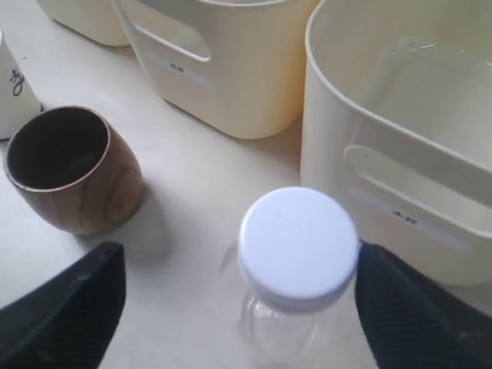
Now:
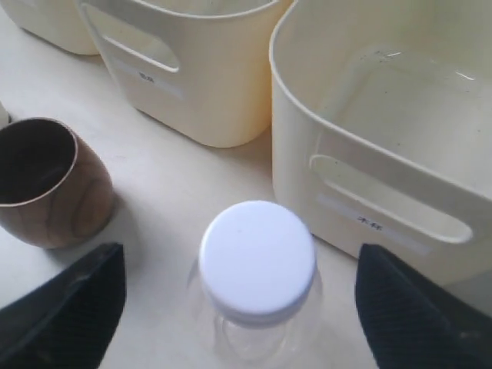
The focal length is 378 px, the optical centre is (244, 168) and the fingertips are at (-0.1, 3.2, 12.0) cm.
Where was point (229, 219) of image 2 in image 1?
[269, 205]
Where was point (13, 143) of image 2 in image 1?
[47, 130]
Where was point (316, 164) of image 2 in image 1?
[350, 156]
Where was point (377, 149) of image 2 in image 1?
[419, 138]
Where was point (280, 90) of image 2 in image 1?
[316, 77]
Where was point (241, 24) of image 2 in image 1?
[275, 12]
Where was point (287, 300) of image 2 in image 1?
[329, 287]
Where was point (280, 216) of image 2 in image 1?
[320, 204]
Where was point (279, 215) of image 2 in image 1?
[318, 203]
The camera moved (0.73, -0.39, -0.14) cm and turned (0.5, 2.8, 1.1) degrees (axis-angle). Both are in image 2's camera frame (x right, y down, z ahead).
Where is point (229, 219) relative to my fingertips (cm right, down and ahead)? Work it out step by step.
Match in image 1: (269, 205)
Lens distortion: small
Corrected for the turn = (269, 205) rotated by (-0.5, -2.8, -1.1) degrees = (251, 208)
Shift in x = 251 − 229 = 22 px
Pixels from centre = 251 − 244 = 7 px
Depth = (focal length × move right − pixels from centre × move ahead) ÷ shift = (378 × 0.73 − 7 × (-0.14)) ÷ 22 = (275.94 − (-0.98)) ÷ 22 = 276.92 ÷ 22 = 12.6 cm
Right of the camera = (x − centre x) × depth ÷ focal length = (229 − 244) × 12.6 ÷ 378 = -0.5 cm
Down from the camera = (y − centre y) × depth ÷ focal length = (219 − 168) × 12.6 ÷ 378 = 1.7 cm
From the fingertips = (right, down, depth) − fingertips = (-0.5, 1.7, 12.6) − (-0.1, 3.2, 12.0) = (-0.4, -1.5, 0.6) cm
Between the fingers? maybe
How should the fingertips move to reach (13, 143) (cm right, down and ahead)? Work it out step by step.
Match in image 1: (47, 130)
Lens distortion: small
Corrected for the turn = (47, 130) rotated by (-0.5, -2.8, -1.1) degrees = (22, 136)
Shift in x = 22 − 13 = 9 px, too small to triangulate
Depth by eye ≈ 25.5 cm
Right of the camera ≈ -15.4 cm
Down from the camera ≈ -1.7 cm
From the fingertips = (right, down, depth) − fingertips = (-15.4, -1.7, 25.5) − (-0.1, 3.2, 12.0) = (-15.3, -4.9, 13.5) cm
Between the fingers? no
